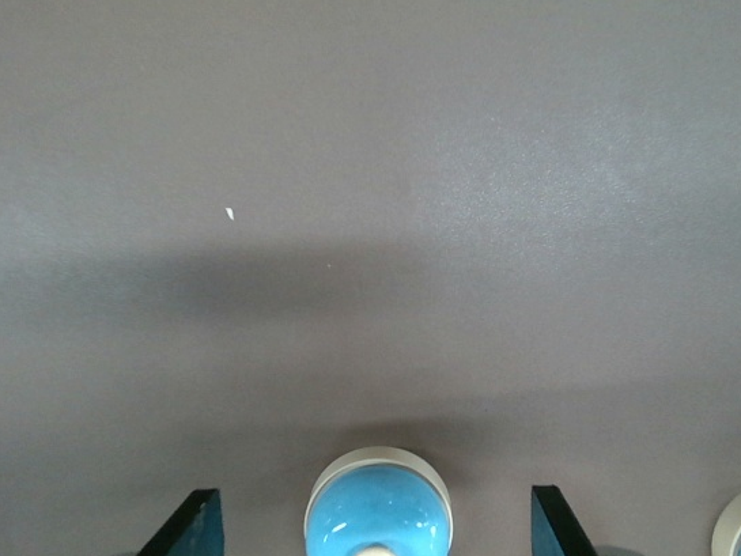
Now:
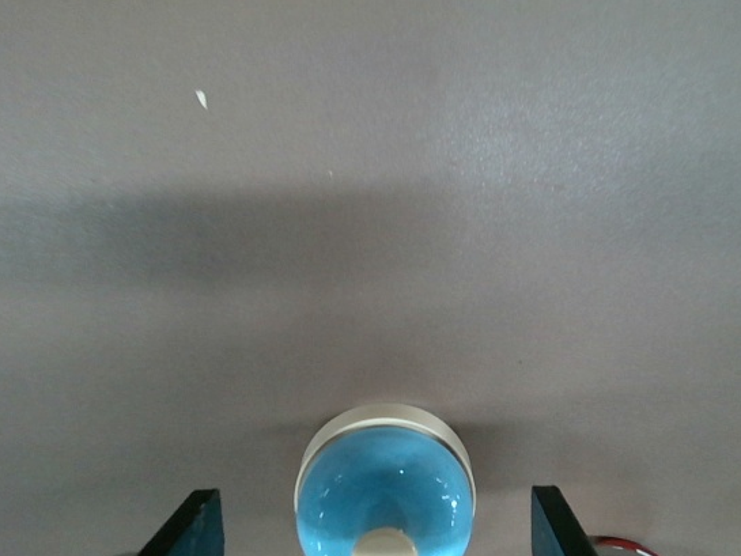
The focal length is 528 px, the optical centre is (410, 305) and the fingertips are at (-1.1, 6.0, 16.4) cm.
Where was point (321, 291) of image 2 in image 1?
[319, 332]
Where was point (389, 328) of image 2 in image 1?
[381, 368]
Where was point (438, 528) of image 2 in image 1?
[419, 548]
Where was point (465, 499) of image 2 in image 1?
[442, 526]
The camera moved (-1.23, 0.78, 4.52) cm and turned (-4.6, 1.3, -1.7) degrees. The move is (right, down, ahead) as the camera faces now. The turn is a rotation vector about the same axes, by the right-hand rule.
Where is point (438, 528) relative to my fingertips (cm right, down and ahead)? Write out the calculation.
In image 1: (419, 548)
Lens distortion: small
Without the rotation = (419, 548) rotated by (4.6, -1.3, 1.7) degrees = (401, 498)
Shift in x = 401 - 438 = -37 px
Pixels from centre = 401 - 410 = -9 px
Depth = (focal length * move right - pixels from centre * move ahead) / shift = (528 * (-1.23) - (-9) * 4.52) / (-37) = (-649.44 - (-40.68)) / (-37) = -608.76 / (-37) = 16.5 cm
Right of the camera = (x - centre x) * depth / focal length = (438 - 410) * 16.5 / 528 = 0.9 cm
Down from the camera = (y - centre y) * depth / focal length = (528 - 305) * 16.5 / 528 = 7.0 cm
From the fingertips = (right, down, depth) - fingertips = (0.9, 7.0, 16.5) - (-1.1, 6.0, 16.4) = (2.0, 1.0, 0.1) cm
Between the fingers? maybe
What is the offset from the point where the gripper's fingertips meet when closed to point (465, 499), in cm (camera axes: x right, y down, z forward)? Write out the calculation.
In image 1: (442, 526)
Lens distortion: small
Without the rotation = (442, 526) rotated by (4.6, -1.3, 1.7) degrees = (423, 478)
Shift in x = 423 - 465 = -42 px
Pixels from centre = 423 - 410 = 13 px
Depth = (focal length * move right - pixels from centre * move ahead) / shift = (528 * (-1.23) - 13 * 4.52) / (-42) = (-649.44 - 58.76) / (-42) = -708.2 / (-42) = 16.9 cm
Right of the camera = (x - centre x) * depth / focal length = (465 - 410) * 16.9 / 528 = 1.8 cm
Down from the camera = (y - centre y) * depth / focal length = (499 - 305) * 16.9 / 528 = 6.2 cm
From the fingertips = (right, down, depth) - fingertips = (1.8, 6.2, 16.9) - (-1.1, 6.0, 16.4) = (2.9, 0.2, 0.5) cm
Between the fingers? maybe
